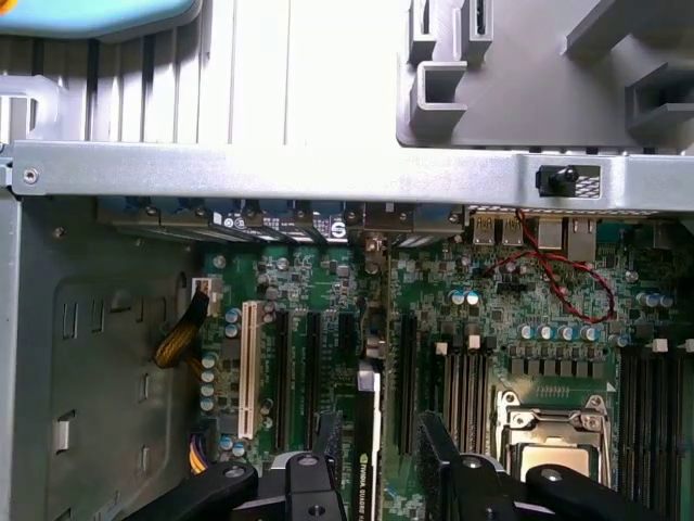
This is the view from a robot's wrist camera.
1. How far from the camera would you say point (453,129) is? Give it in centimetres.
29.5 cm
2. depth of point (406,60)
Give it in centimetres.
29.8 cm
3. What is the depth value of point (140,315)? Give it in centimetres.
21.9 cm
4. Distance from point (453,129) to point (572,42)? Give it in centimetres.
9.6 cm
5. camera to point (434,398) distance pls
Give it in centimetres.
27.4 cm
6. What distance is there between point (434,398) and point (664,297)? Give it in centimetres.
16.3 cm
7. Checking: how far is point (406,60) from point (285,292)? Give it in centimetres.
18.2 cm
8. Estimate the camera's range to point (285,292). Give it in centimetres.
28.1 cm
